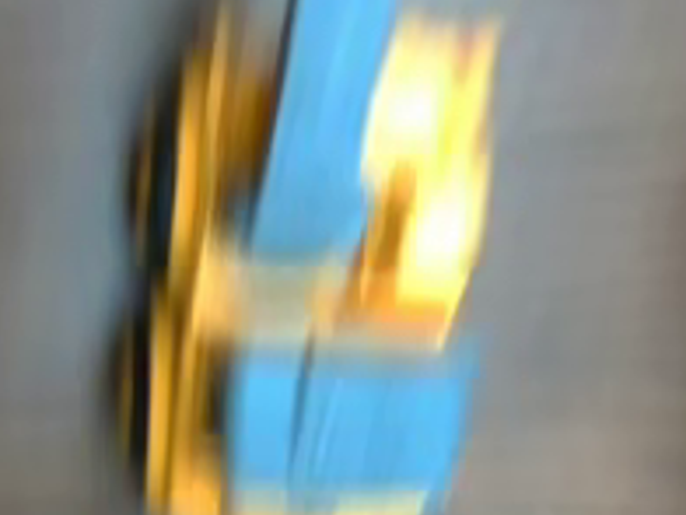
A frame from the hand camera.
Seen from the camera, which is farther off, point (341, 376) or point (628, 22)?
point (628, 22)

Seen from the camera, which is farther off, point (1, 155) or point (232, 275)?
point (1, 155)

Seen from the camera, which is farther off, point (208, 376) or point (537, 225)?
point (537, 225)

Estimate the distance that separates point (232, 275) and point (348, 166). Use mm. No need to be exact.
~34 mm

